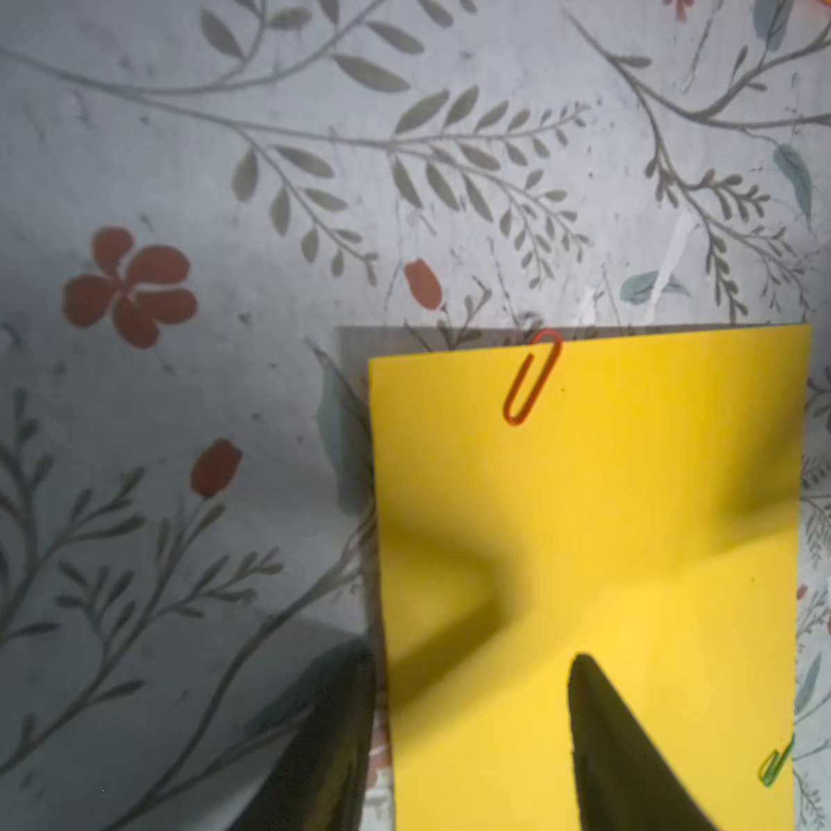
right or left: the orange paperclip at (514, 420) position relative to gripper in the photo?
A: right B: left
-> A
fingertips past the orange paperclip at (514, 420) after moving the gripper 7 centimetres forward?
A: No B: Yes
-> B
